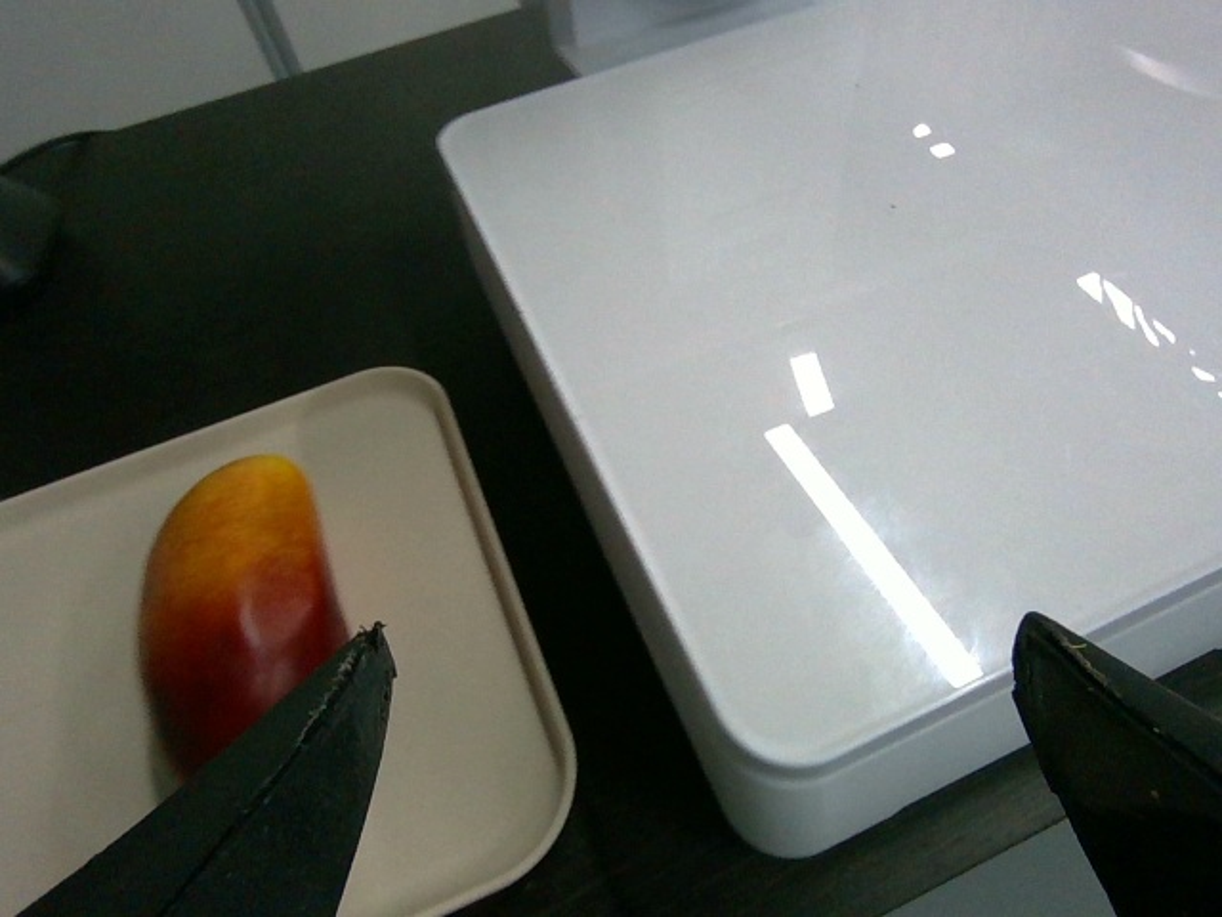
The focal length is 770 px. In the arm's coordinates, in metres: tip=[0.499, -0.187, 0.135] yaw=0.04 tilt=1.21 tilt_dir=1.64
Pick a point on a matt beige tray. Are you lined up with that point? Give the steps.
Matt beige tray: pixel (468, 631)
Going straight down, the gripper lands at: (721, 885)
Gap right in the image ≈ -0.081 m
Gap up in the image ≈ 0.083 m
Image right, in the arm's axes = (cos(yaw), sin(yaw)) = (cos(0.04), sin(0.04)) = (0.999, 0.040)
Image up, in the arm's axes = (-sin(yaw), cos(yaw)) = (-0.040, 0.999)
Move = gap right × image right + gap up × image up = -0.081 × (0.999, 0.040) + 0.083 × (-0.040, 0.999) = (-0.084, 0.080) m
Goal = tip + move = (0.499, -0.187) + (-0.084, 0.080) = (0.415, -0.107) m
Distance to move = √((-0.084)² + 0.080²) = 0.116 m
Lined up (within 0.02 m)? 0.116 ≥ 0.02, so no
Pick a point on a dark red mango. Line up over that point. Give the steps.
Dark red mango: pixel (237, 604)
Going straight down, the gripper lands at: (721, 885)
Gap right in the image ≈ -0.136 m
Gap up in the image ≈ 0.071 m
Image right, in the arm's axes = (cos(yaw), sin(yaw)) = (cos(0.04), sin(0.04)) = (0.999, 0.040)
Image up, in the arm's axes = (-sin(yaw), cos(yaw)) = (-0.040, 0.999)
Move = gap right × image right + gap up × image up = -0.136 × (0.999, 0.040) + 0.071 × (-0.040, 0.999) = (-0.139, 0.065) m
Goal = tip + move = (0.499, -0.187) + (-0.139, 0.065) = (0.360, -0.122) m
Distance to move = √((-0.139)² + 0.065²) = 0.153 m
Lined up before the move (within 0.02 m)? 0.153 ≥ 0.02, so no
